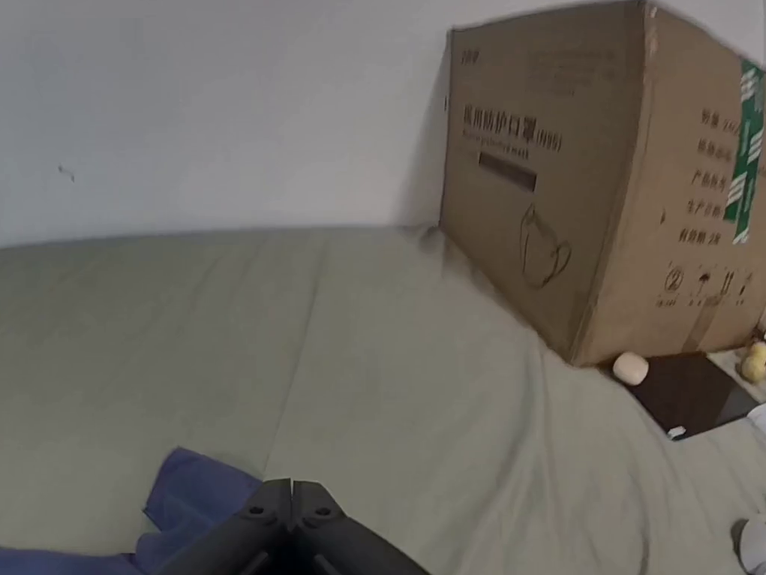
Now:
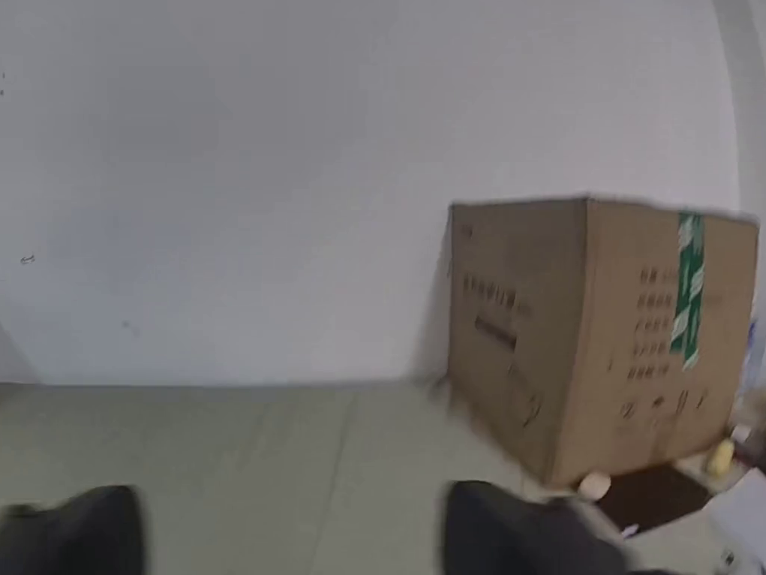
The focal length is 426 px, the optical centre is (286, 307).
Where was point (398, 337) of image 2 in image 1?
[383, 177]
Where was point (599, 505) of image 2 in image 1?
[636, 394]
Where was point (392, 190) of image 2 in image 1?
[381, 4]
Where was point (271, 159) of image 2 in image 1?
out of view
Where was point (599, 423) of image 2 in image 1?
[640, 291]
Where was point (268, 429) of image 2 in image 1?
[223, 279]
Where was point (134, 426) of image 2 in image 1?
[64, 285]
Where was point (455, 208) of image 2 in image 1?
[454, 33]
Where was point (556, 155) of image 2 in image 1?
out of view
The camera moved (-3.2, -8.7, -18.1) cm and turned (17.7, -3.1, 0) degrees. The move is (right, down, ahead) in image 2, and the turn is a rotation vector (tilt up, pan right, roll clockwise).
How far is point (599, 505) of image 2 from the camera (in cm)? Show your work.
Same point in image 1: (636, 394)
Lens distortion: too large to triangulate
Depth by eye ≈ 54.6 cm
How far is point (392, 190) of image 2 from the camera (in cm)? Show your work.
Same point in image 1: (381, 4)
Lens distortion: too large to triangulate
Depth by eye ≈ 112.6 cm
